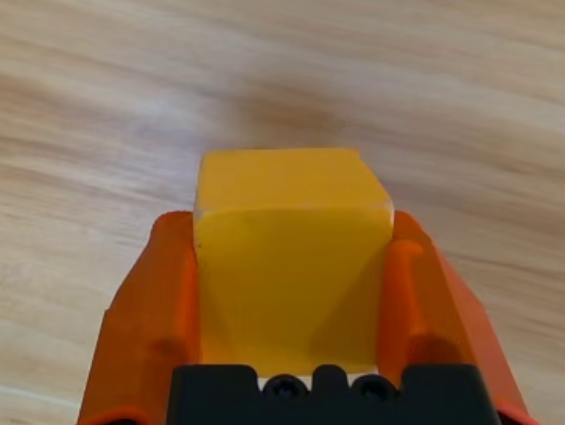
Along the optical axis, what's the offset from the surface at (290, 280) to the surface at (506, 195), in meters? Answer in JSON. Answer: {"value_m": 0.099}
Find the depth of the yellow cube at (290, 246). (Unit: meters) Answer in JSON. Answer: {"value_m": 0.130}
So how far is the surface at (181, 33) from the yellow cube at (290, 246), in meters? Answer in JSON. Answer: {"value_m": 0.114}
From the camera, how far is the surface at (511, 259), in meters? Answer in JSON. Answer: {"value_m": 0.239}
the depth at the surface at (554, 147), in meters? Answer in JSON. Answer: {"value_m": 0.227}
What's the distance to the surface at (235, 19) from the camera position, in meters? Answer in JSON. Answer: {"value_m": 0.211}
